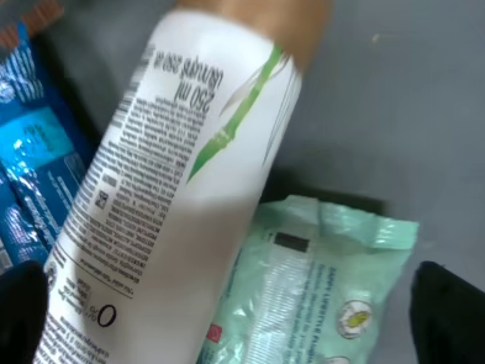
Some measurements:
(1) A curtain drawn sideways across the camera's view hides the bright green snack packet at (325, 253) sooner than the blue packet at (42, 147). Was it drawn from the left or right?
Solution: right
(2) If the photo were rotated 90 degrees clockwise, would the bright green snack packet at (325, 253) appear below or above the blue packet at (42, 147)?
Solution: below
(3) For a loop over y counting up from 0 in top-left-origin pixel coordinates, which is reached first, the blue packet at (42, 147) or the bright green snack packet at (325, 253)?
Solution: the blue packet
